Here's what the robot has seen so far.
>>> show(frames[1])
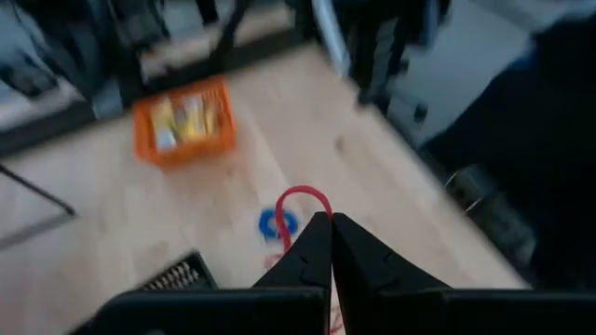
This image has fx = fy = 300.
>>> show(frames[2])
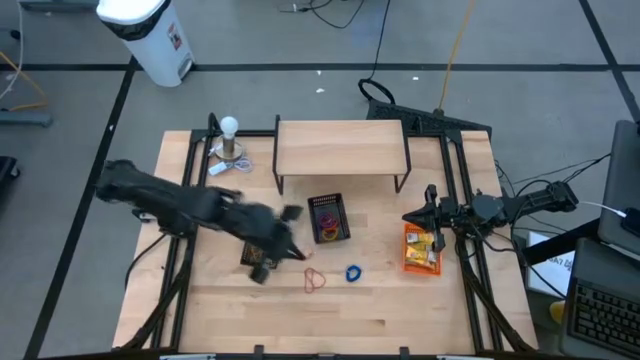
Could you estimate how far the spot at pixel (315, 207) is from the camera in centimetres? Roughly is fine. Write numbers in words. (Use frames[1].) Forty-four centimetres
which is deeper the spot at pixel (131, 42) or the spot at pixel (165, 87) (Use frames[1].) The spot at pixel (165, 87)
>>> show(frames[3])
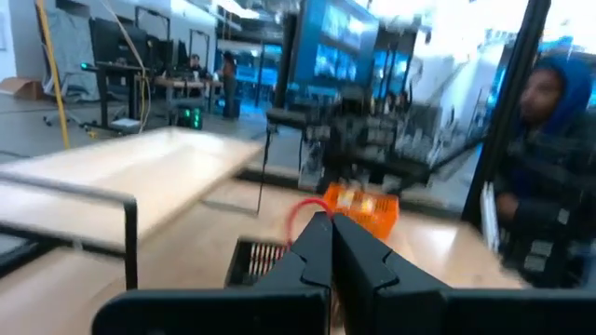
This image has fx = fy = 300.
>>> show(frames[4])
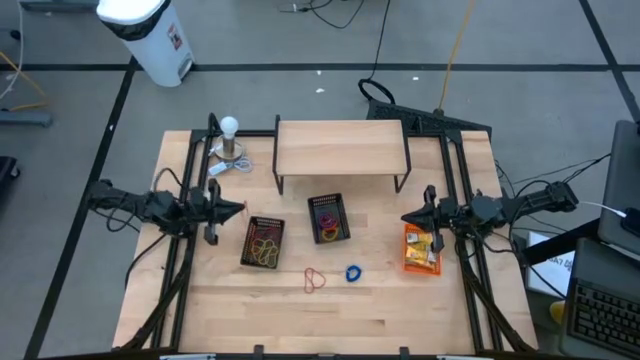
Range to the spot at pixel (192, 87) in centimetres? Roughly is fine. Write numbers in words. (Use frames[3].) Four hundred twenty-nine centimetres
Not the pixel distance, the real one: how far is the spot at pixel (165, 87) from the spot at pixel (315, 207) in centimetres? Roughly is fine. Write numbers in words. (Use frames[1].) Forty-one centimetres
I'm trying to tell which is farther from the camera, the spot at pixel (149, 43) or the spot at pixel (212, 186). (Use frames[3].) The spot at pixel (149, 43)
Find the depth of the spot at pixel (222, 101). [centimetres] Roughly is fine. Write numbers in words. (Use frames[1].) Fifty-three centimetres
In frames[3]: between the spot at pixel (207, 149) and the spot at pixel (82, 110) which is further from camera The spot at pixel (82, 110)
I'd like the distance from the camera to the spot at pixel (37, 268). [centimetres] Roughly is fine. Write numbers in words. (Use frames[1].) Forty-four centimetres
